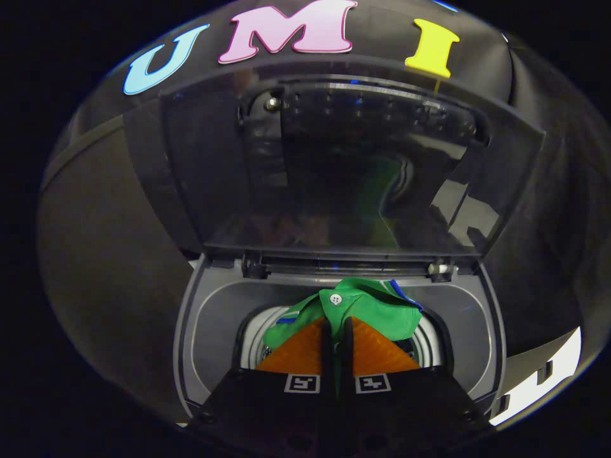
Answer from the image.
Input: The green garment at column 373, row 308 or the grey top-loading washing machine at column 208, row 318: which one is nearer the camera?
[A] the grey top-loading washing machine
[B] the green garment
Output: [B] the green garment
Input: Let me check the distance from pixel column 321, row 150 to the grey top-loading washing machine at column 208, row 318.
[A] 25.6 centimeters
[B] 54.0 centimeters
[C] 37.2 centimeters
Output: [A] 25.6 centimeters
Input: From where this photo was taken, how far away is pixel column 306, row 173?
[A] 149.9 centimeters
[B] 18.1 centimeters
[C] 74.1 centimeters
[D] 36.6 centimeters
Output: [B] 18.1 centimeters
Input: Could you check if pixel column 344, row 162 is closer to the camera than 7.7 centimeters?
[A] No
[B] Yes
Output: [A] No
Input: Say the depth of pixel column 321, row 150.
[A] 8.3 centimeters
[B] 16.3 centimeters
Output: [B] 16.3 centimeters
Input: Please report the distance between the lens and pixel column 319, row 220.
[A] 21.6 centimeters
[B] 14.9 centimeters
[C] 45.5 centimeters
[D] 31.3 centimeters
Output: [A] 21.6 centimeters
